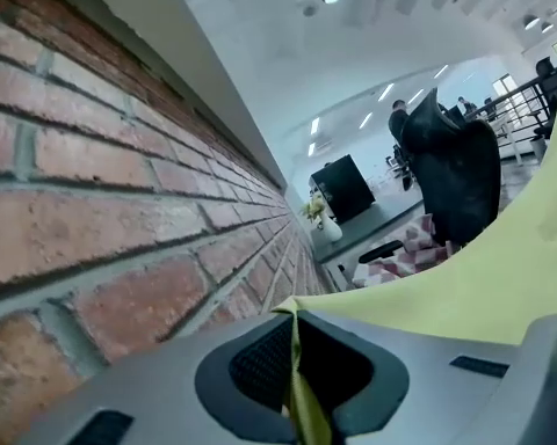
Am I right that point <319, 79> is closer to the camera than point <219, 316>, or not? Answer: no
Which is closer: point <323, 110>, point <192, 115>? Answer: point <192, 115>
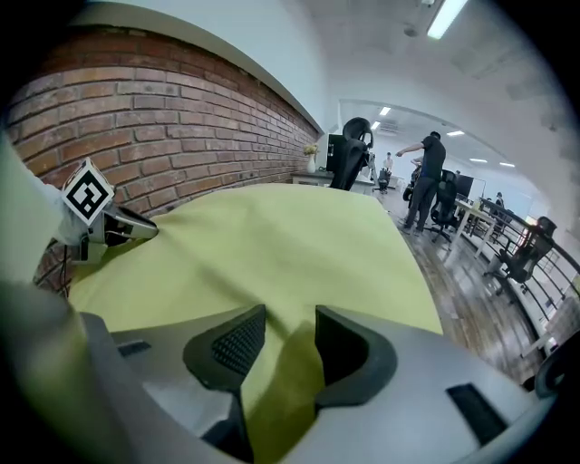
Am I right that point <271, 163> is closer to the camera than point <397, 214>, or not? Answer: yes
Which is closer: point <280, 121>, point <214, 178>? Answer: point <214, 178>
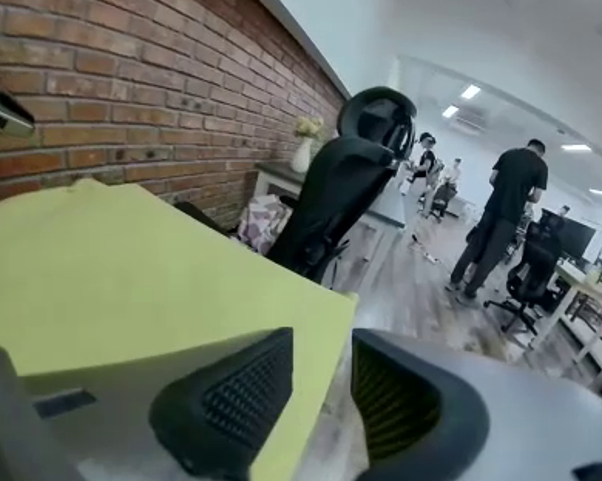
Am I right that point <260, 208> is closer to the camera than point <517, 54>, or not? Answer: yes
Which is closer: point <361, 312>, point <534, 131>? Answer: point <361, 312>
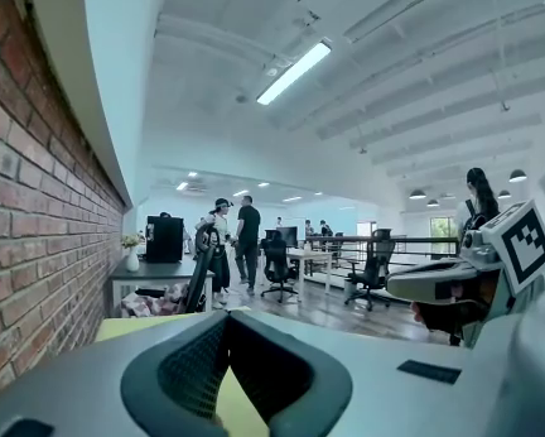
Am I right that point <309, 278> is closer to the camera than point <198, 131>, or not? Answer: no
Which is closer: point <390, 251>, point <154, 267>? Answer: point <154, 267>
